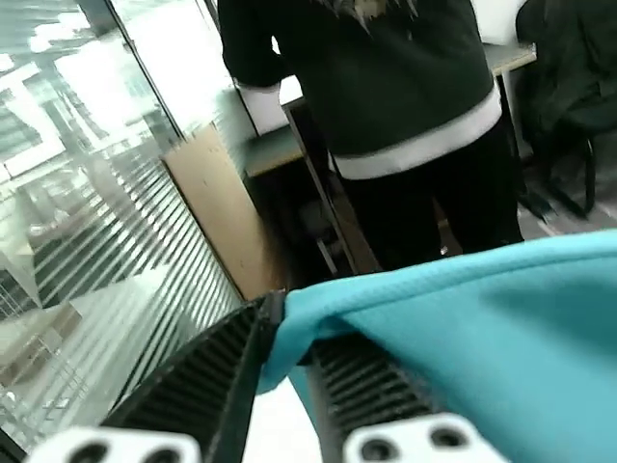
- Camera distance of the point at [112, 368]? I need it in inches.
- Roughly 34.5 in
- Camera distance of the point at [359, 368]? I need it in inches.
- Roughly 3.8 in
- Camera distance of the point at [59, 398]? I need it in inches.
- Roughly 29.1 in
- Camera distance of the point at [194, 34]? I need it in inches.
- Roughly 75.4 in
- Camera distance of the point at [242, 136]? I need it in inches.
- Roughly 83.5 in
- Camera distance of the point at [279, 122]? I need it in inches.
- Roughly 97.8 in
